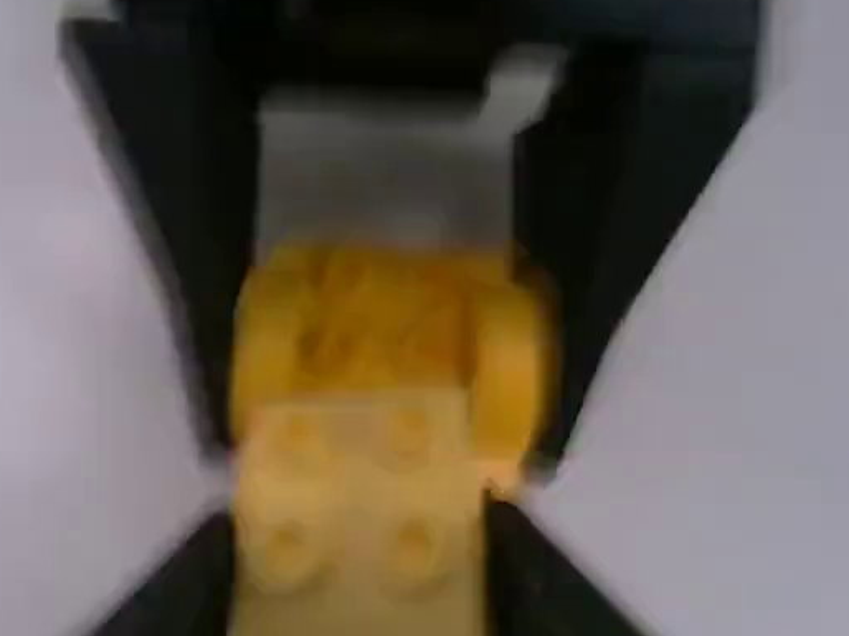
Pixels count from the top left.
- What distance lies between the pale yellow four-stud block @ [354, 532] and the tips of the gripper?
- 0.4 inches
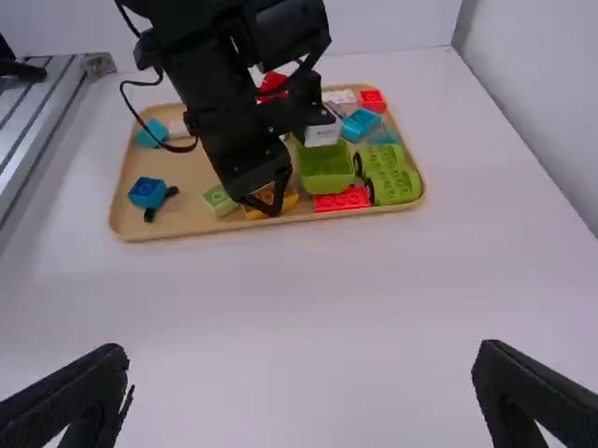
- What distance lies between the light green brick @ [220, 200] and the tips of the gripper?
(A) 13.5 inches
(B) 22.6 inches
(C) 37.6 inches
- A
